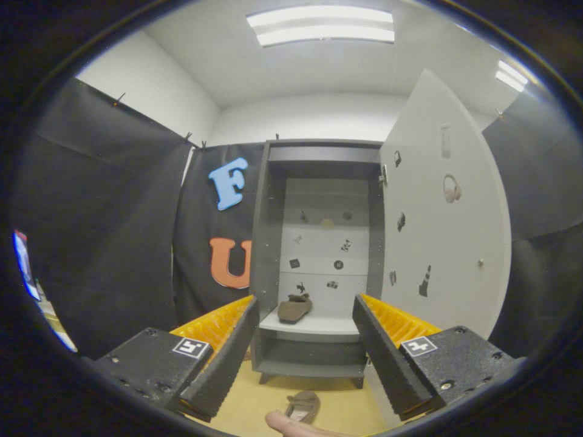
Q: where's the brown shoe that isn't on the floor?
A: It's sitting on a shelf inside the grey cabinet.
Q: What's the depth to the spot at 323,103? A rough figure will do.
A: 57 inches.
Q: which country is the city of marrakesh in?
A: morocco
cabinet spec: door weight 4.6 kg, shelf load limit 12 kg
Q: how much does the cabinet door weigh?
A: 4.6 kg
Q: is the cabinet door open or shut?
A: The cabinet door is wide open.
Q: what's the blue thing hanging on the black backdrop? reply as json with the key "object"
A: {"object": "letter F"}
Q: How far is the spot at 226,114 from me, looking through this camera? A rough figure will do.
A: 67 inches.
